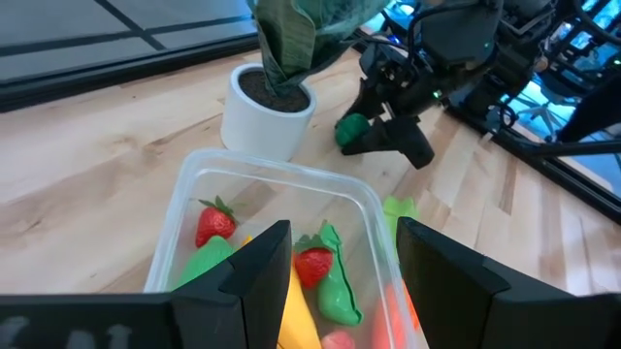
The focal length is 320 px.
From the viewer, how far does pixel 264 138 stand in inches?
12.86

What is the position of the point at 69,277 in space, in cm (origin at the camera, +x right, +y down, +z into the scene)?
(-16.9, 6.9, 21.5)

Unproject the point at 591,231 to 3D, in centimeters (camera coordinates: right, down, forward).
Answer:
(48.1, 9.3, 53.9)

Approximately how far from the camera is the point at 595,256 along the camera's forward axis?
490 millimetres

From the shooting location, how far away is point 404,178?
1.444 ft

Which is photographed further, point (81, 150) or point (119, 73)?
point (119, 73)

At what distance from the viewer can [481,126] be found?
2.076ft

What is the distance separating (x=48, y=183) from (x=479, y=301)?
31.4cm

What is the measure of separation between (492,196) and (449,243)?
0.484 meters

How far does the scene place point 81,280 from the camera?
0.217 meters

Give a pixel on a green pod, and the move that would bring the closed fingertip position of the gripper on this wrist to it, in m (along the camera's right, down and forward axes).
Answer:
(335, 280), offset (0.008, 0.066, 0.148)

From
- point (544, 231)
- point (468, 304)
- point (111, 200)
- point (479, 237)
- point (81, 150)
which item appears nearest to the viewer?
point (468, 304)

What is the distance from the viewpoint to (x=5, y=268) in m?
0.206

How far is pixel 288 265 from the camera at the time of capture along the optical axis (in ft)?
0.316

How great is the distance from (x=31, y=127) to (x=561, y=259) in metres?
0.656

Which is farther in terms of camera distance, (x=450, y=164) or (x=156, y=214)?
(x=450, y=164)

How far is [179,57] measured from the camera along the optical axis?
0.411 meters

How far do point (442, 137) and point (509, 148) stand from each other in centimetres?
17.9
